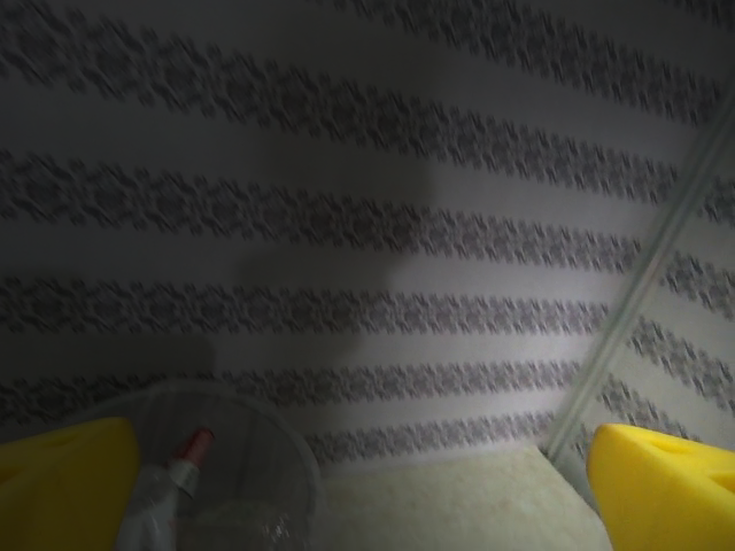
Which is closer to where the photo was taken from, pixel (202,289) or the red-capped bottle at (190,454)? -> It looks like the red-capped bottle at (190,454) is nearer.
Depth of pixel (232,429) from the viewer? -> It's roughly 526 mm from the lens.
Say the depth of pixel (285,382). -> It's roughly 676 mm from the lens.
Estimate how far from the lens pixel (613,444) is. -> Pixel (613,444) sits about 86 mm away.
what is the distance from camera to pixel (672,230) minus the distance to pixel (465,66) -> The gap is 235 mm.
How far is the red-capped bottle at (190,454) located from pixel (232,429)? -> My estimate is 69 mm.
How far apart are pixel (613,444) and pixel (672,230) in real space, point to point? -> Around 874 mm, point to point.
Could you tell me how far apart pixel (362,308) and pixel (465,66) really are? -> The distance is about 350 mm.
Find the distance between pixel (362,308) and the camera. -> It's roughly 665 mm from the lens.
